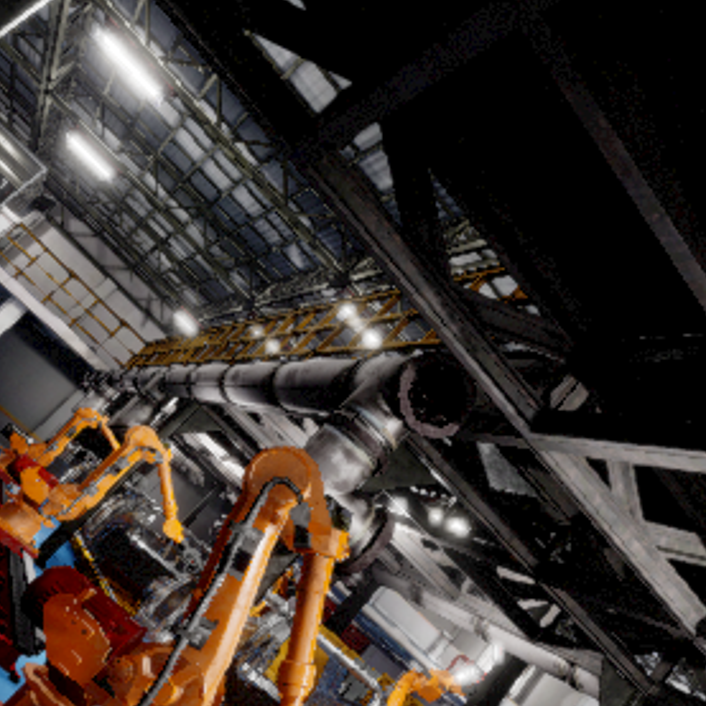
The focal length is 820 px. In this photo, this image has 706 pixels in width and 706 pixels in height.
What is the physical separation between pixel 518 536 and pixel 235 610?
3712mm

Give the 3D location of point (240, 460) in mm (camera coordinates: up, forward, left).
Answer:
(-2197, 16383, 2095)

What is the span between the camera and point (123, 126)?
2546 centimetres

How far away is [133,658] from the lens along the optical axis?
3918mm

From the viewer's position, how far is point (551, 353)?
4782mm

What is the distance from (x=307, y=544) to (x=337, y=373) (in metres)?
2.65

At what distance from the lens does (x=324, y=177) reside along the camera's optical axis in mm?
4316

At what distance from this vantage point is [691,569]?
5727 millimetres

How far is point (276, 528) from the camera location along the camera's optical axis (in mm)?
4099

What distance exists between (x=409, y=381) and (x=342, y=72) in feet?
6.37

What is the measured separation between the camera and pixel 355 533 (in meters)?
5.60

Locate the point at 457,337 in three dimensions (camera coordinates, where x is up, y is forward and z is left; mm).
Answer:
(65, 4568, -609)

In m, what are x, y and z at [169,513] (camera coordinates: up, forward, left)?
(-2.21, 11.19, 2.37)

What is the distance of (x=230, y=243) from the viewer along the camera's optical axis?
26.6 meters

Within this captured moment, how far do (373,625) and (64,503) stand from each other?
79.0ft

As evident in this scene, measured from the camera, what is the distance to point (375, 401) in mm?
5741
